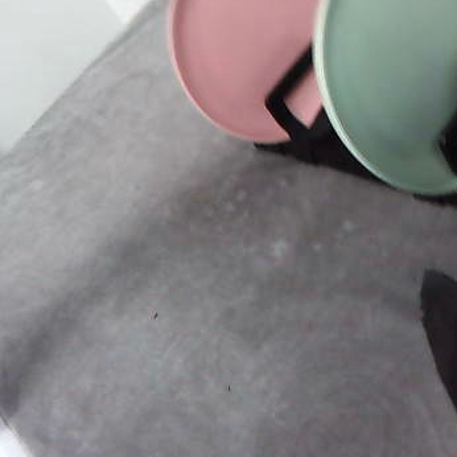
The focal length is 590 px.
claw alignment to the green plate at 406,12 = right: 144 mm, then up: 9 mm
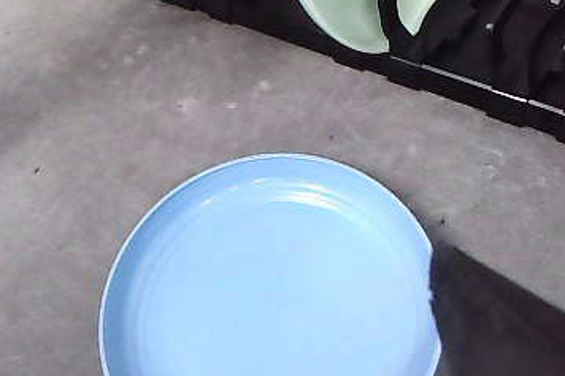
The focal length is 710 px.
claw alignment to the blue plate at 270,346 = right: 40 mm, then down: 209 mm
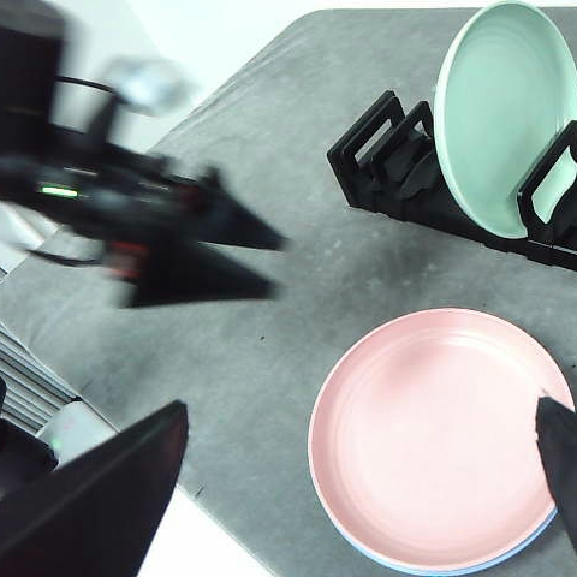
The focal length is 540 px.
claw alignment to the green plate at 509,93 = right: 132 mm, then up: 58 mm
